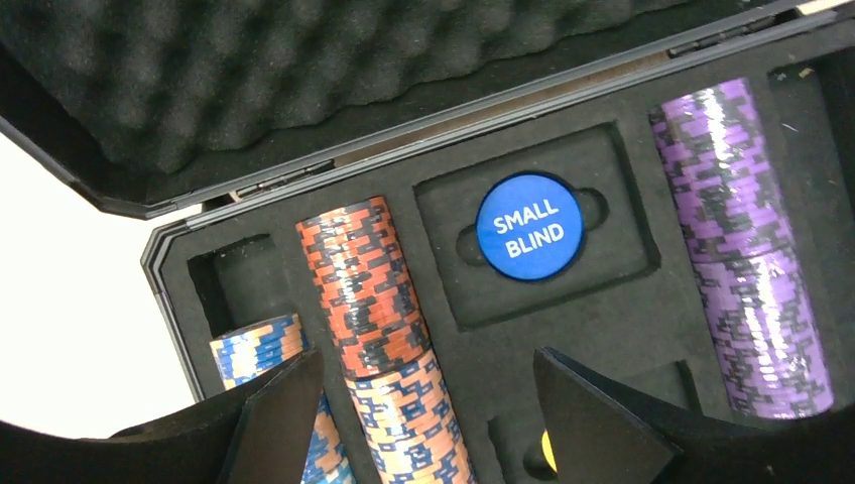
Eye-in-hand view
camera-to-blue disc distance - 20 cm.
gripper advance needed to reach the case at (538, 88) - 9 cm.
the case offset left or right of the fingertips - 5 cm to the right.
L/R of the blue disc w.r.t. gripper - Right.
